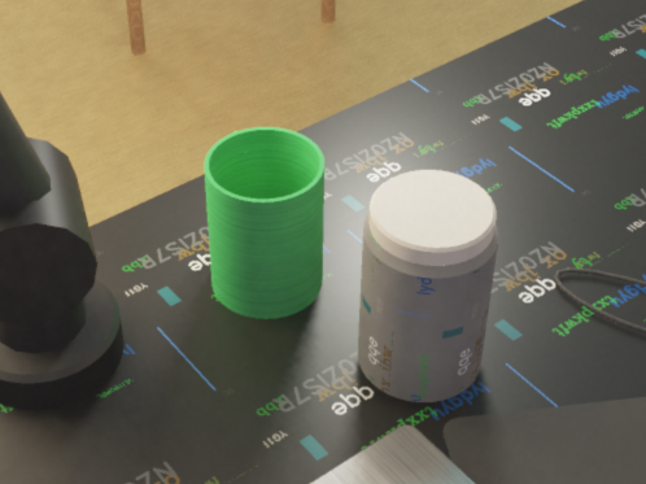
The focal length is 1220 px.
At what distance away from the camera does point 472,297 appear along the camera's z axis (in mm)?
761

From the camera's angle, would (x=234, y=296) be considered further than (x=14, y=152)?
Yes

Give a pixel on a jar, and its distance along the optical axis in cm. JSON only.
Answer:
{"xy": [426, 284], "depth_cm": 74.2}

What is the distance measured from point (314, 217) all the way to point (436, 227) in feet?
0.399

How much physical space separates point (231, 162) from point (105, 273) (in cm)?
13.2

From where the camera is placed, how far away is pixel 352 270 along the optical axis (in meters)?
0.916

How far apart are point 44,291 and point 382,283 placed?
20.9cm

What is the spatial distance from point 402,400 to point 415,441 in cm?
4.8

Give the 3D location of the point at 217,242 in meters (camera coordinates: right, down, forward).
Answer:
(-0.074, 0.000, 0.849)

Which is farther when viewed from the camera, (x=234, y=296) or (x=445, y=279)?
(x=234, y=296)

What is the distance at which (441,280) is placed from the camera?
74.0 centimetres

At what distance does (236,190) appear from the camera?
0.890 m

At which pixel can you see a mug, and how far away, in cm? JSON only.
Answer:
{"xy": [267, 232], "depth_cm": 82.2}

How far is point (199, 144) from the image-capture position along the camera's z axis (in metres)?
2.101

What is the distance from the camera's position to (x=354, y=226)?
95.3cm

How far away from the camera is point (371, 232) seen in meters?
0.757

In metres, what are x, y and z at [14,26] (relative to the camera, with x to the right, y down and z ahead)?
(-0.608, -0.425, 2.377)

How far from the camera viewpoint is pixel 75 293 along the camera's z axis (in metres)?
0.759
